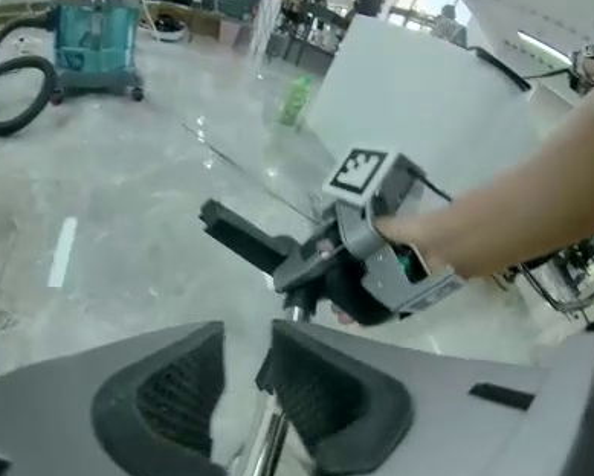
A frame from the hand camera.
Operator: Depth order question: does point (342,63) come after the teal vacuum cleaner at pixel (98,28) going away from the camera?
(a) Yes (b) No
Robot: a
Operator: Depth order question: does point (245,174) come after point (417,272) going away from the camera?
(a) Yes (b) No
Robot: a
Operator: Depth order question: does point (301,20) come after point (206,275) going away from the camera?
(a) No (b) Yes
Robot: b
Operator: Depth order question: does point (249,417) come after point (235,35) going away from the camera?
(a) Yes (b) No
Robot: b
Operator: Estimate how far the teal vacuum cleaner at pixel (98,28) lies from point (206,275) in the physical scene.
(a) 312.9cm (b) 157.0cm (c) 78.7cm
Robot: c
